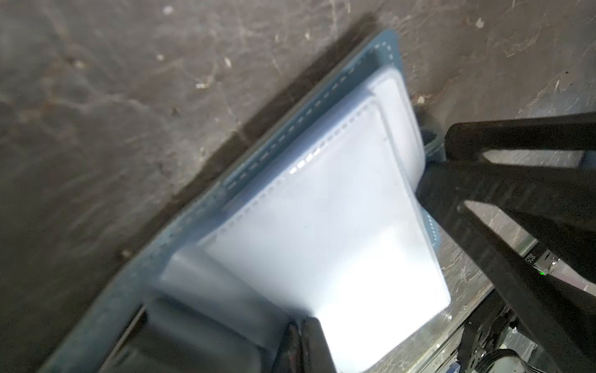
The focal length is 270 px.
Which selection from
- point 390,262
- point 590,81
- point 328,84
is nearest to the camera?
point 328,84

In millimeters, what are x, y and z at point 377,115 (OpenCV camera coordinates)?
(21, -17, 71)

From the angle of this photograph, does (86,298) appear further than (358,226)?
No

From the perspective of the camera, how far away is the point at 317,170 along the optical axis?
69 mm

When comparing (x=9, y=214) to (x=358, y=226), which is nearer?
(x=9, y=214)

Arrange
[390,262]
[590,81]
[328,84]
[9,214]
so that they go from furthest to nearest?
[590,81]
[390,262]
[328,84]
[9,214]

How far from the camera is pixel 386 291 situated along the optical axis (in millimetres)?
105

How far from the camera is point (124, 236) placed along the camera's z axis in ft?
0.190

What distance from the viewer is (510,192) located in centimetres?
7.6

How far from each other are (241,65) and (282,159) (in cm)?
2.1

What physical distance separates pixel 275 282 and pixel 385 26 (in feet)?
0.249

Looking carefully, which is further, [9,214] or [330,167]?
[330,167]

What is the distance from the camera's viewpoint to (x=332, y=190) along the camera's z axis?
74 millimetres

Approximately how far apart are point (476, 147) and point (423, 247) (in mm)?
43

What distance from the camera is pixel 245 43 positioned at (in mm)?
59

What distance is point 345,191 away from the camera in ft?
0.252

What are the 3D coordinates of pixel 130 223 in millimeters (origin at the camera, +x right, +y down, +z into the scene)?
(-35, 7, 58)

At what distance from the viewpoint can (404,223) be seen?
9.4 centimetres

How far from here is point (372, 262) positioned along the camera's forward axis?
9.4 cm

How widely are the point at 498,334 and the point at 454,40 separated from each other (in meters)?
0.268

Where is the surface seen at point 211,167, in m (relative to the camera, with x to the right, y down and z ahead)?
(-0.020, -0.004, 0.063)

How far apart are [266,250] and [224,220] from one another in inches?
0.58
